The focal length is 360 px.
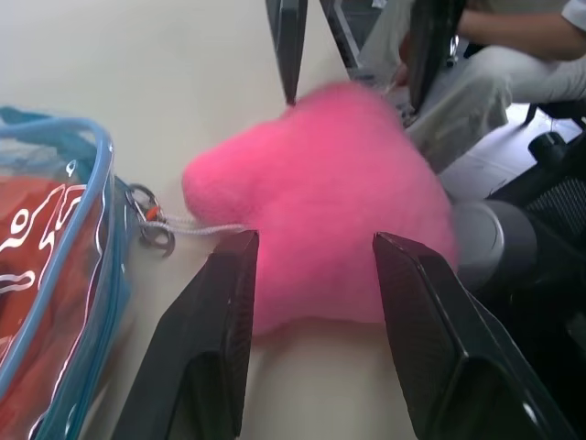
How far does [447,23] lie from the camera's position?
0.136m

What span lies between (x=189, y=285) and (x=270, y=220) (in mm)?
54

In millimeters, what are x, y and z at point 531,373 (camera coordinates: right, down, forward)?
(40, 26, 60)

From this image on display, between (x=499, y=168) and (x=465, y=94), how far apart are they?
30.4 cm

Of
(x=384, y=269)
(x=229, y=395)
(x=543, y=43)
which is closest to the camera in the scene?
(x=229, y=395)

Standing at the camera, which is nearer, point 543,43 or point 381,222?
point 381,222

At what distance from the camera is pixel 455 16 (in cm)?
13.6

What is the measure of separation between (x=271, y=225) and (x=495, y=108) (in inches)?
39.28

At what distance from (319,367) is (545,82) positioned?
106.2 centimetres

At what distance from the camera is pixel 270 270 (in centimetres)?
11.6

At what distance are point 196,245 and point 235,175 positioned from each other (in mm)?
41

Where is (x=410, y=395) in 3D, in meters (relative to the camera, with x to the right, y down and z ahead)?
(0.024, 0.036, 0.073)

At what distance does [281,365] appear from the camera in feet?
0.417

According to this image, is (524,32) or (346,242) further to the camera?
(524,32)

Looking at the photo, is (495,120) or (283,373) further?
(495,120)

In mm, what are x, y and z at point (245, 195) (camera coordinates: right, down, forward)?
(-17, -9, 133)

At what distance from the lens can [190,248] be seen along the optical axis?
15.6 centimetres

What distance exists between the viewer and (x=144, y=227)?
0.159 m

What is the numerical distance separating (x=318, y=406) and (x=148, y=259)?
0.290ft

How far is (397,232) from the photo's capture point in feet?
0.379

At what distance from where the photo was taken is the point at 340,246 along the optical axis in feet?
0.365

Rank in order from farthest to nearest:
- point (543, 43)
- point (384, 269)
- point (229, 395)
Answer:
point (543, 43) → point (384, 269) → point (229, 395)

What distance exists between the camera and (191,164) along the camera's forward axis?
0.477 ft
